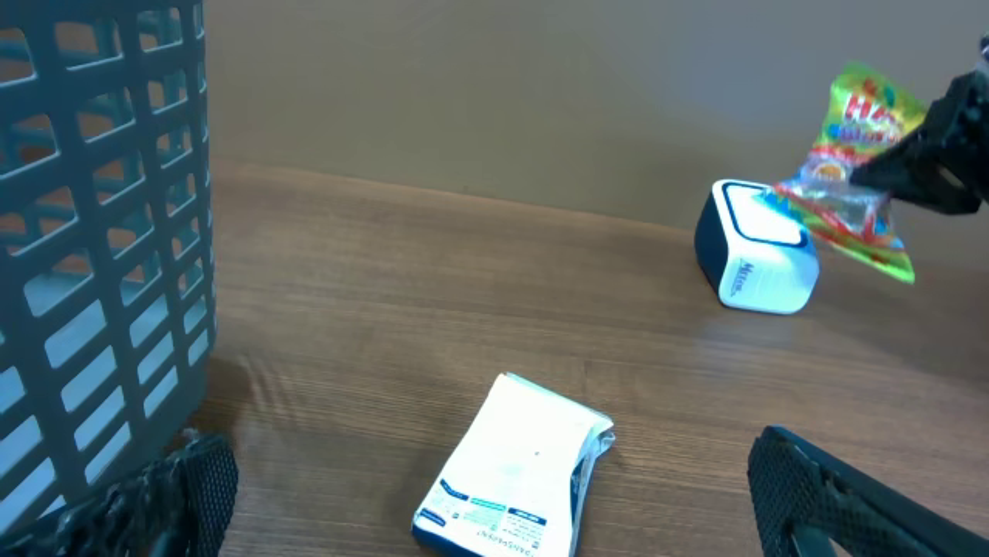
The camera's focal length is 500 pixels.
The tool-frame vertical offset from the gripper line to the white packet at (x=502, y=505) comes out to 13.8 cm down.
The side offset from the fingertips to the grey basket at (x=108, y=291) works out to 14.6 cm left.
The forward distance from the fingertips along the approach axis to the grey basket is 9.6 cm.
To be level with the white packet, the gripper must still advance 10.4 cm.
Centering the tool tip on the white packet calls for a sideways translation of 0.4 cm right.
